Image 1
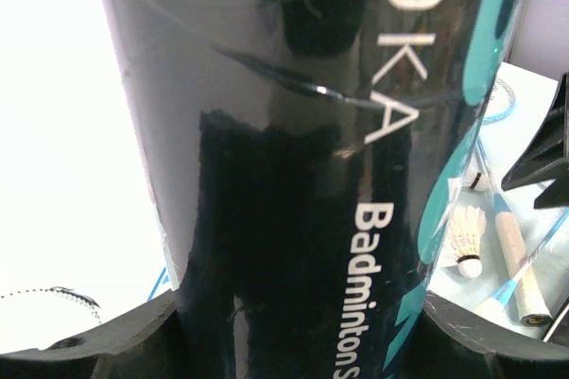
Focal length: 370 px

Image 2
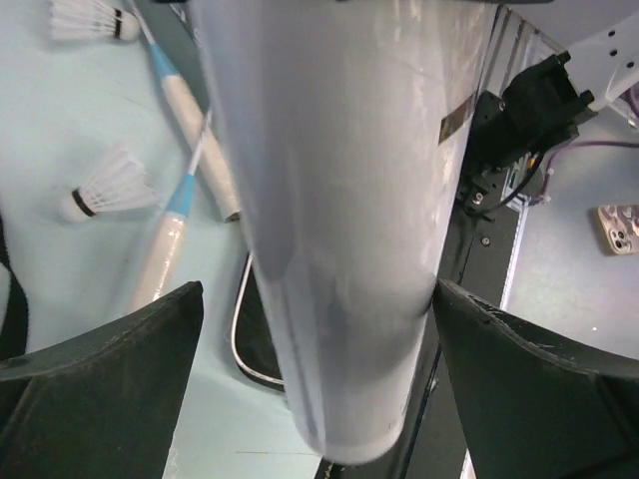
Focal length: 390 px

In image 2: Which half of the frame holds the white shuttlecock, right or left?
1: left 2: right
1
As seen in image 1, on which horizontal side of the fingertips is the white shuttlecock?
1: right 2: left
1
